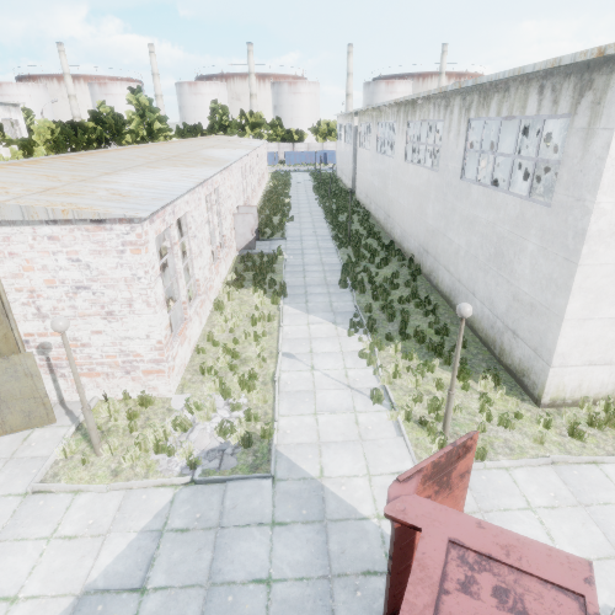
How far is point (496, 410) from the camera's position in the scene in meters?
10.2

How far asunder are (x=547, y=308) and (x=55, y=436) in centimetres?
1244

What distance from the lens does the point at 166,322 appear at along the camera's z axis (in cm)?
1064

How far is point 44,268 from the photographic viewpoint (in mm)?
9354

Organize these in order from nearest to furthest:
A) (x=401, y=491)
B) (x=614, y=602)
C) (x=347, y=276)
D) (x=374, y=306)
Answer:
(x=401, y=491) → (x=614, y=602) → (x=374, y=306) → (x=347, y=276)

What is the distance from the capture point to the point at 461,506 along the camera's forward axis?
5696mm

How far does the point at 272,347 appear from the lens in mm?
13304

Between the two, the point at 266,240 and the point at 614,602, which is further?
the point at 266,240

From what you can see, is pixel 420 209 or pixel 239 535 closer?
pixel 239 535

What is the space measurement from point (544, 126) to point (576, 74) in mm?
1404

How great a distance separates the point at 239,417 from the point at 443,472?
5969mm

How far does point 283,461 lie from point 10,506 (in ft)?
17.8

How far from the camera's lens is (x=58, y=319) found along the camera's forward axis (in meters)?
7.67

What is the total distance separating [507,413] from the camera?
9.46 m

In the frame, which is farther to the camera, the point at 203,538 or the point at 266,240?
the point at 266,240

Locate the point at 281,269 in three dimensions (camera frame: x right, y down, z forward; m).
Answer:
(-1.35, -1.97, 20.33)

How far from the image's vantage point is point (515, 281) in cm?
1099

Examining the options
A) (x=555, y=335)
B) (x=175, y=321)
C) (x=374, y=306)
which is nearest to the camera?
(x=555, y=335)

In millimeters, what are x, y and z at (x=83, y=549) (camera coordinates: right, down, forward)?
(-3961, 4262, 7167)

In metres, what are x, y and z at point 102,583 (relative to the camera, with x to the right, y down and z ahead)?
(-3.33, 4.49, 6.60)

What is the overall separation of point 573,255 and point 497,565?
293 inches

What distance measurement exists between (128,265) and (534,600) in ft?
30.5

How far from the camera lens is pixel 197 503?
793 centimetres
